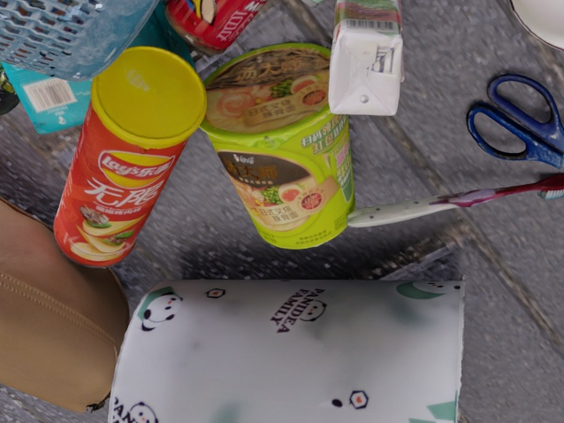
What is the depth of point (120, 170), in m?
0.545
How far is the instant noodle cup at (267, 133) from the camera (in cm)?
58.9
